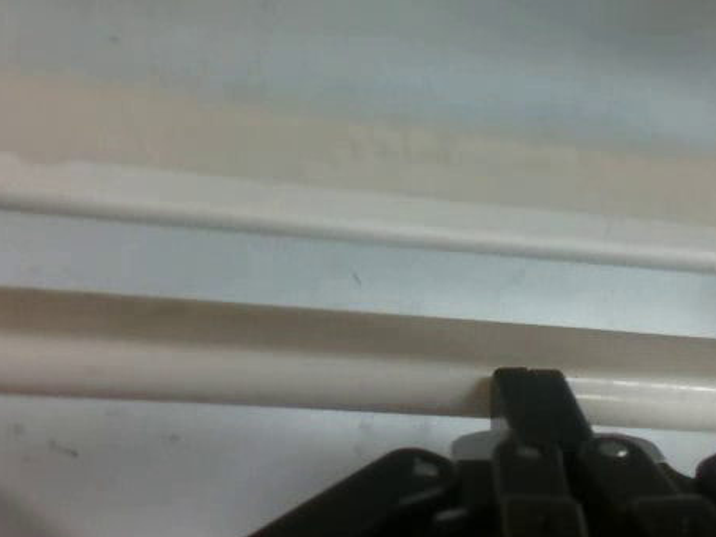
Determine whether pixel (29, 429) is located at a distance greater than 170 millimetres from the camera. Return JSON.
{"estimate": true}

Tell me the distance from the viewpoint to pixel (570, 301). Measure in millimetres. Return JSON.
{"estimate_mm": 342}

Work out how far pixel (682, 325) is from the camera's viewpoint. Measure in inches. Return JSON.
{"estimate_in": 13.7}

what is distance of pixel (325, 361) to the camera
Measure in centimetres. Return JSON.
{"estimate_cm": 17.6}

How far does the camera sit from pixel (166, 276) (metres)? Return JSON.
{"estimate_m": 0.319}

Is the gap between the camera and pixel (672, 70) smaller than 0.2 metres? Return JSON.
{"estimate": false}

